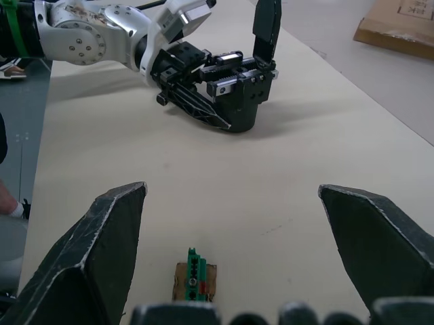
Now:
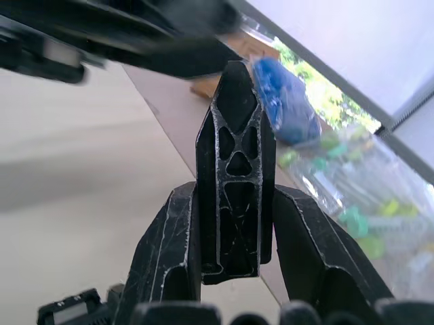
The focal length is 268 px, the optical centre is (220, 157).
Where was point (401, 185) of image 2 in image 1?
out of view
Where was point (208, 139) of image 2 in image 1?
moved
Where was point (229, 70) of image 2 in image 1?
moved
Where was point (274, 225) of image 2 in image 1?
on the gripper
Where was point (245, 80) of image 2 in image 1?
moved
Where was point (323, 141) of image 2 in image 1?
out of view
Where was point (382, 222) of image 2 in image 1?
out of view
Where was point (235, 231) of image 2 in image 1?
moved
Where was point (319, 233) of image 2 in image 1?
on the gripper
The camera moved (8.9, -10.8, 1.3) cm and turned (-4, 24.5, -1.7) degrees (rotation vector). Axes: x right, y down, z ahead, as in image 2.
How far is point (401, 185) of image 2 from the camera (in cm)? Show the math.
Match in image 1: out of view, so can't triangulate
Depth by eye: about 44.3 cm
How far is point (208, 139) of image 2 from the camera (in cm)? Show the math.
Match in image 1: it moved, so can't triangulate
Depth by eye: about 8.5 cm
